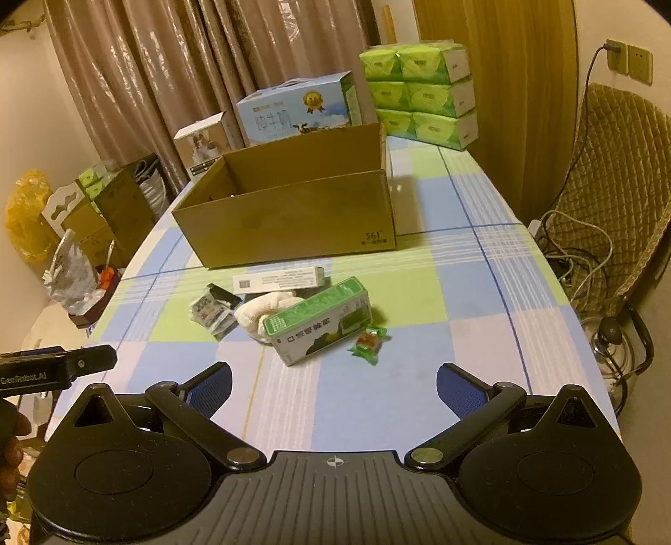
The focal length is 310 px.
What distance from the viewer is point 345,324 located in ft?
1.153

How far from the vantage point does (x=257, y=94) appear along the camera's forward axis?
0.676 meters

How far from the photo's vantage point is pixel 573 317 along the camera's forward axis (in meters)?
0.298

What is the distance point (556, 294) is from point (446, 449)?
0.373m

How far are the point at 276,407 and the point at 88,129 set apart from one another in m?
2.194

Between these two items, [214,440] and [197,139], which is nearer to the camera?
[214,440]

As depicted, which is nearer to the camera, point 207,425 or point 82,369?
point 207,425

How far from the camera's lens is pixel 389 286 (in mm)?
409

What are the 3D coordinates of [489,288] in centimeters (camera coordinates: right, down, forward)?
(19.6, -0.3, 36.6)

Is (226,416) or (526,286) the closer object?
(226,416)

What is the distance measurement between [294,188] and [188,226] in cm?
19.6

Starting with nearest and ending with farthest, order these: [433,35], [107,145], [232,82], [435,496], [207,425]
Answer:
[435,496] < [207,425] < [433,35] < [232,82] < [107,145]

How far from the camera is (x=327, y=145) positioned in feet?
1.795

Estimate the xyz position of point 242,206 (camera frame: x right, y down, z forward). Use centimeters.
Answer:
(-13.2, -11.9, 42.2)

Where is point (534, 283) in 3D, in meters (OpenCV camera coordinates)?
(0.260, -0.010, 0.350)

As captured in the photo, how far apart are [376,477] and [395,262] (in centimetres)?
40.2

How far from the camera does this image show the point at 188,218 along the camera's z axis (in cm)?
44.8

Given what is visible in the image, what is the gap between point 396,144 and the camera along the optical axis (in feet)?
2.388

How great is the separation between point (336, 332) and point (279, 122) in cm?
57.4

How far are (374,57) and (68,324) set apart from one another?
1.526 m

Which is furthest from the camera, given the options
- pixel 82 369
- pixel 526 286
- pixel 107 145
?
pixel 107 145

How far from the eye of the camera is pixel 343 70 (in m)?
1.316

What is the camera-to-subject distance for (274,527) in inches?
1.52
